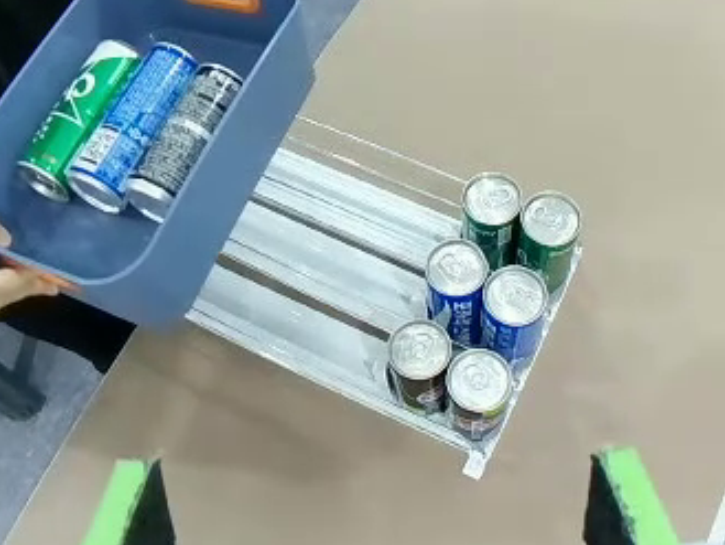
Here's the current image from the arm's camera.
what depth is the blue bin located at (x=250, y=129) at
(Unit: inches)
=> 23.2
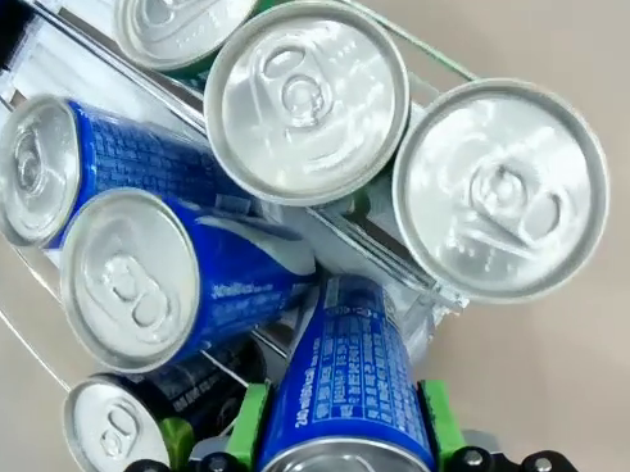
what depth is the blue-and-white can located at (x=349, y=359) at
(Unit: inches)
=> 5.2
